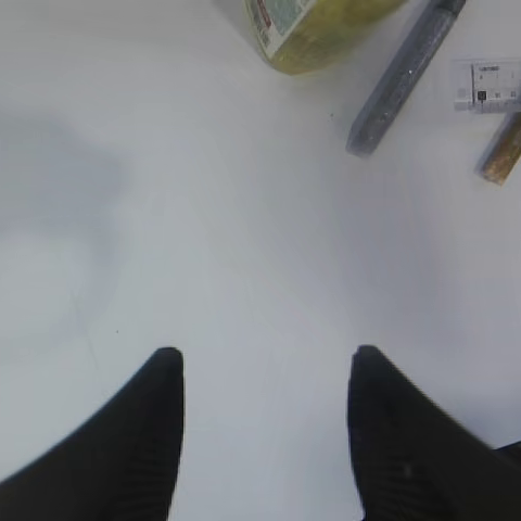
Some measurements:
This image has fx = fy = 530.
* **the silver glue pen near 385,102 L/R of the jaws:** right
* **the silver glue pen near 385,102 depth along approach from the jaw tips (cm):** 22.1
